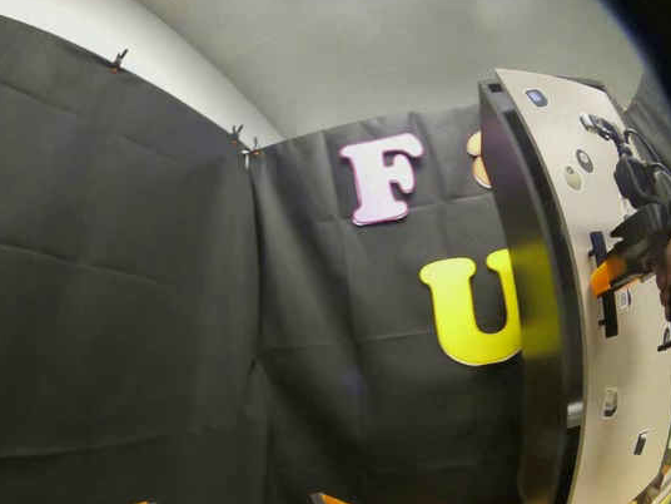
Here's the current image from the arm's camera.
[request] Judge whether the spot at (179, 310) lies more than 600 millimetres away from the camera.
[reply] yes
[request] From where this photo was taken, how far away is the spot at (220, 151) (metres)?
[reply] 1.507
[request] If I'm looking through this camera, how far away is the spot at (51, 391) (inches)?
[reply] 26.1
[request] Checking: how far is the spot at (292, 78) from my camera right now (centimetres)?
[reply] 287.0
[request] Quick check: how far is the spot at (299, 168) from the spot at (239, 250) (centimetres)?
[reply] 41.1
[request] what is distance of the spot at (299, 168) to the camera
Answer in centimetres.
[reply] 145.5
